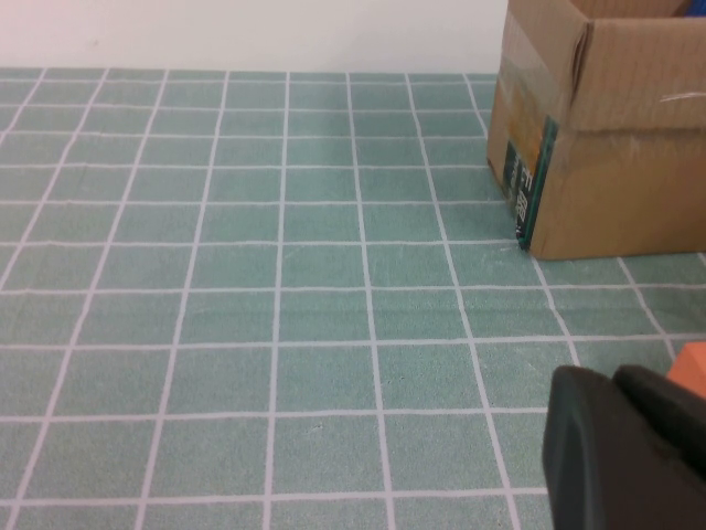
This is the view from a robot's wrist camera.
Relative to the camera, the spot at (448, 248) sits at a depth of 15 inches.
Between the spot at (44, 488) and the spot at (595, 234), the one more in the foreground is the spot at (44, 488).
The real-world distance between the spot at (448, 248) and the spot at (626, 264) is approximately 4 inches.
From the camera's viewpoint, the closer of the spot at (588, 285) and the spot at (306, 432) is the spot at (306, 432).
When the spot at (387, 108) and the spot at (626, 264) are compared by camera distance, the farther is the spot at (387, 108).
